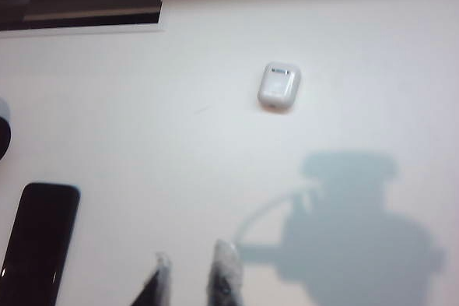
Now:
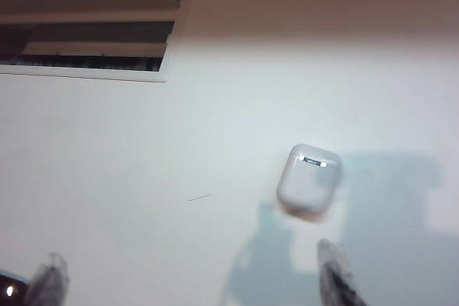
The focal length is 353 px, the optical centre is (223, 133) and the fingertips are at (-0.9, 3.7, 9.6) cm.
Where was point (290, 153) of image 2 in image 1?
[265, 68]
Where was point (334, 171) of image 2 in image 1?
[296, 76]
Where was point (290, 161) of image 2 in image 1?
[266, 73]
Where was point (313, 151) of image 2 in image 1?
[280, 65]
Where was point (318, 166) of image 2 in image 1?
[285, 73]
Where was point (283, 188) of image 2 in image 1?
[262, 91]
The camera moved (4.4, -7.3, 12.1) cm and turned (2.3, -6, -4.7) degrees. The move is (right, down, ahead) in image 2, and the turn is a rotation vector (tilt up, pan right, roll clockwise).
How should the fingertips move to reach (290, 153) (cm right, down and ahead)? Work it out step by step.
Same point in image 1: (265, 68)
Lens distortion: small
Without the rotation = (265, 68) rotated by (-2.3, 6, 4.7) degrees = (307, 87)
Disparity in y = 87 - 153 = -66 px
Pixels from centre = 87 - 133 = -46 px
Depth = (focal length × move down - pixels from centre × move ahead) / disparity = (353 × (-7.3) - (-46) × 12.1) / (-66) = (-2576.9 - (-556.6)) / (-66) = -2020.3 / (-66) = 30.6 cm
Right of the camera = (x - centre x) × depth / focal length = (290 - 223) × 30.6 / 353 = 5.8 cm
Down from the camera = (y - centre y) × depth / focal length = (153 - 133) × 30.6 / 353 = 1.7 cm
Offset = (right, down, depth) - fingertips = (5.8, 1.7, 30.6) - (-0.9, 3.7, 9.6) = (6.7, -2.0, 21.0) cm
Would closing now pinch that exact spot? no
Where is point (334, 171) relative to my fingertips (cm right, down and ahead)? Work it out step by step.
Same point in image 1: (296, 76)
Lens distortion: small
Without the rotation = (296, 76) rotated by (-2.3, 6, 4.7) degrees = (339, 97)
Disparity in y = 97 - 171 = -74 px
Pixels from centre = 97 - 133 = -36 px
Depth = (focal length × move down - pixels from centre × move ahead) / disparity = (353 × (-7.3) - (-36) × 12.1) / (-74) = (-2576.9 - (-435.6)) / (-74) = -2141.3 / (-74) = 28.9 cm
Right of the camera = (x - centre x) × depth / focal length = (334 - 223) × 28.9 / 353 = 9.1 cm
Down from the camera = (y - centre y) × depth / focal length = (171 - 133) × 28.9 / 353 = 3.1 cm
Offset = (right, down, depth) - fingertips = (9.1, 3.1, 28.9) - (-0.9, 3.7, 9.6) = (10.0, -0.6, 19.3) cm
Would closing now pinch that exact spot? no
